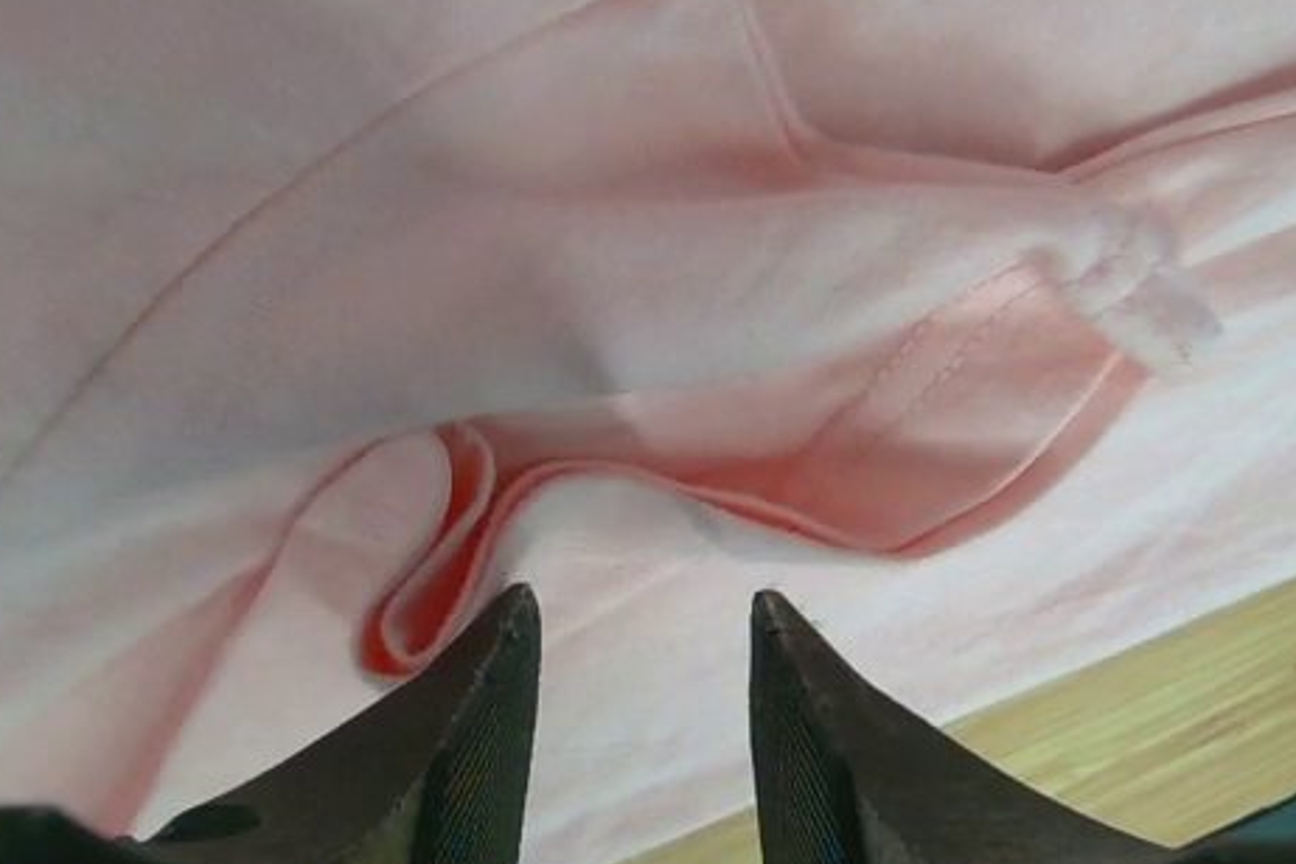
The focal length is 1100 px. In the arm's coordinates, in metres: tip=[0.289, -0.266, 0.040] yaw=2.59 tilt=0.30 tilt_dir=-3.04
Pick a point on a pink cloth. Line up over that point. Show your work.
Pink cloth: pixel (267, 183)
Where the gripper would land: (624, 560)
Offset right in the picture ≈ -0.036 m
Offset up in the picture ≈ 0.061 m
Picture right, in the arm's axes = (cos(yaw), sin(yaw)) = (cos(2.59), sin(2.59)) = (-0.852, 0.524)
Picture up, in the arm's axes = (-sin(yaw), cos(yaw)) = (-0.524, -0.852)
Move = offset right · picture right + offset up · picture up = -0.036 · (-0.852, 0.524) + 0.061 · (-0.524, -0.852) = (-0.001, -0.071) m
New position = tip + move = (0.289, -0.266) + (-0.001, -0.071) = (0.288, -0.337) m
Distance to move = √((-0.001)² + (-0.071)²) = 0.071 m
Lined up already (within 0.02 m)? 0.071 ≥ 0.02, so no
